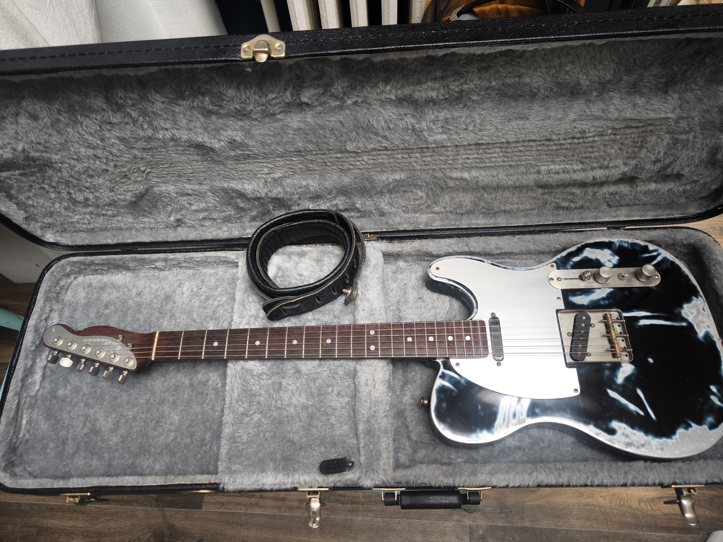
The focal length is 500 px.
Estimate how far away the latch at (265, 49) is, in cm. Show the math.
Edges: (240, 52), (285, 43)
Physical size ≈ 4.1 cm
Size in the image = √((285 − 240)² + (52 − 43)²) = 46 px
Depth = focal length × physical size / size in the image = 500 × 4.1 / 46 = 44.6 cm
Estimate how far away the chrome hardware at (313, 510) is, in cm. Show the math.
Edges: (313, 488), (313, 528)
Physical size ≈ 5.0 cm
Size in the image = 528 − 488 = 40 px
Depth = focal length × physical size / size in the image = 500 × 5.0 / 40 = 62.5 cm
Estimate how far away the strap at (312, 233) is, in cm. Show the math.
Edges: (246, 262), (363, 262)
Physical size ≈ 17.7 cm
Size in the image = 363 − 246 = 117 px
Depth = focal length × physical size / size in the image = 500 × 17.7 / 117 = 75.6 cm
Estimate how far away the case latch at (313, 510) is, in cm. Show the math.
Edges: (314, 488), (314, 528)
Physical size ≈ 5.0 cm
Size in the image = 528 − 488 = 40 px
Depth = focal length × physical size / size in the image = 500 × 5.0 / 40 = 62.5 cm
